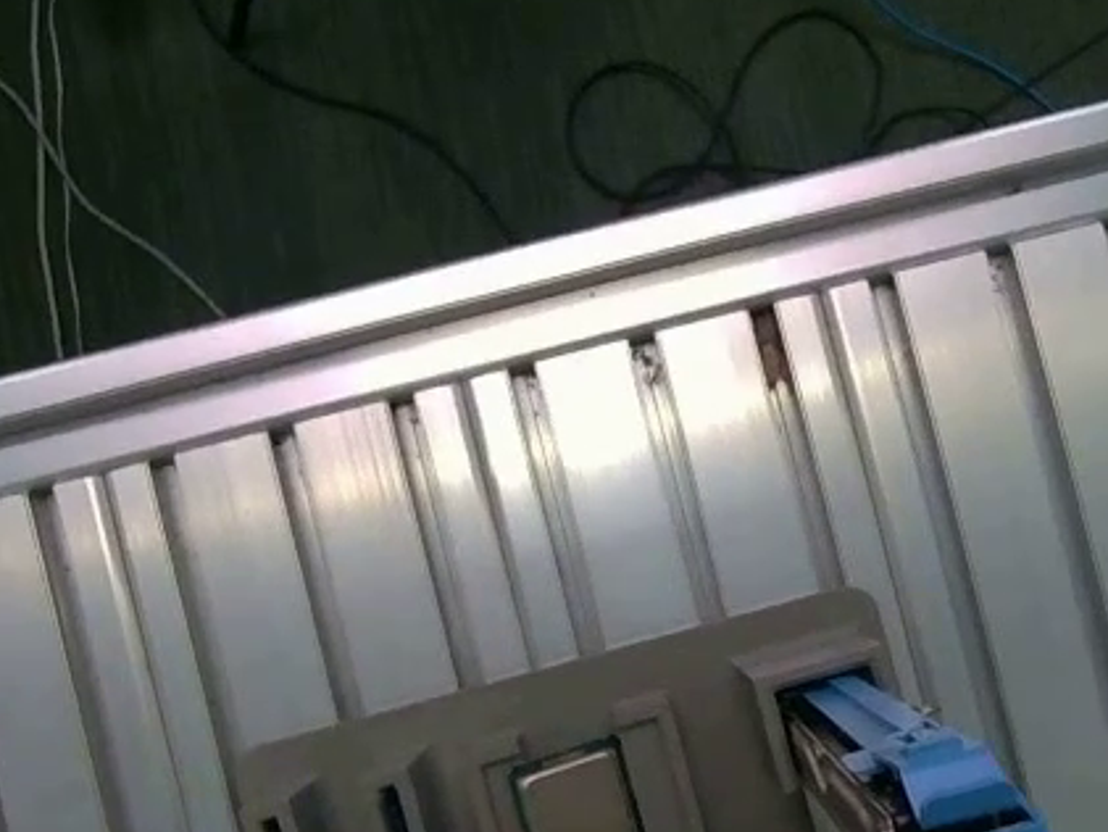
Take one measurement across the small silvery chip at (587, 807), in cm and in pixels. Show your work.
Actual size ≈ 3.2 cm
Edge pixels: (527, 826), (630, 795)
Size in the image = √((630 - 527)² + (826 - 795)²) = 108 px
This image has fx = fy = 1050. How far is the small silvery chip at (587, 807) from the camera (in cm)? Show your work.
Depth = focal length · actual size / size in the image = 1050 · 3.2 / 108 = 31.1 cm
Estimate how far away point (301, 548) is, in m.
0.338
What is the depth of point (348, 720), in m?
0.338
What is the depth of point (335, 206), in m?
1.180
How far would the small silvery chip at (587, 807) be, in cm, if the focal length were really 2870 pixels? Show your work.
Depth = focal length · actual size / size in the image = 2870 · 3.2 / 108 = 85.0 cm
